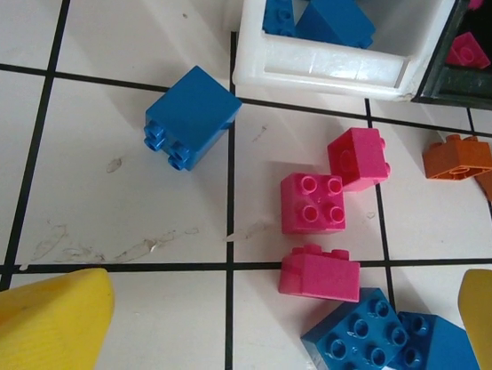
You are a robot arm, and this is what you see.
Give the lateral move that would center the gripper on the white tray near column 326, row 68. Right by 25 millimeters.
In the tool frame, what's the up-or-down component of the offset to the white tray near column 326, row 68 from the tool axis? Up by 28 millimeters.
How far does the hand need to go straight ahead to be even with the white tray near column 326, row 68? About 139 millimeters.
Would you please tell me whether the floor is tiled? Yes, the floor is covered in pale tiles with dark lines between them.
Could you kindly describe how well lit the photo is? The photo is fairly well lit, with soft light that leaves the objects clearly visible.
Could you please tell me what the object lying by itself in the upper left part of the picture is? It is a blue toy building brick lying on its side.
